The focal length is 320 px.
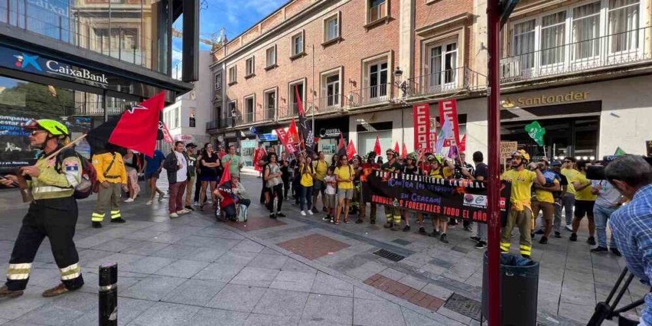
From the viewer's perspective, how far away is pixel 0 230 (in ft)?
20.7

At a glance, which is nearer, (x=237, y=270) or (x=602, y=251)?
(x=237, y=270)

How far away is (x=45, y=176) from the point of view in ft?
11.5

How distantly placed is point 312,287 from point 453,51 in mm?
14877

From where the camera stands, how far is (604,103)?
11.2 meters

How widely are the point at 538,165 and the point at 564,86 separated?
6.68m

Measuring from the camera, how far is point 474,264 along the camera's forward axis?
528 centimetres

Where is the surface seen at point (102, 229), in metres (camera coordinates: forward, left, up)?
(6.58, 4.59, -1.37)

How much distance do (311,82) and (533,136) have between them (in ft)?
50.4

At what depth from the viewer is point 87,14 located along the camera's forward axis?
989 cm

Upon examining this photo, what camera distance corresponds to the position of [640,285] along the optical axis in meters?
4.57

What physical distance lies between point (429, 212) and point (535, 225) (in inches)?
139

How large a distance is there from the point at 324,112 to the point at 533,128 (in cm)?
1320

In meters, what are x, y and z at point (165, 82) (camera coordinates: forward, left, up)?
(11.61, 5.79, 2.91)

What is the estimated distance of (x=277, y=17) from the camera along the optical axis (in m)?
26.3

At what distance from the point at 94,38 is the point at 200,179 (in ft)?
18.2

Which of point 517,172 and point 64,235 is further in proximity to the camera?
point 517,172

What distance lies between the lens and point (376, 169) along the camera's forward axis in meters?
8.15

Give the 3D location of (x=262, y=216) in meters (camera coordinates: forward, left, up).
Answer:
(8.49, 1.68, -1.42)

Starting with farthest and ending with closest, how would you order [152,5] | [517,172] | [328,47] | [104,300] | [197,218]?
1. [328,47]
2. [152,5]
3. [197,218]
4. [517,172]
5. [104,300]

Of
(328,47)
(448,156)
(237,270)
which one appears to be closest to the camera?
(237,270)

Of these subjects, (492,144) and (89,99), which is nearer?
(492,144)

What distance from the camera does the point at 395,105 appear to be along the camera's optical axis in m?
17.5
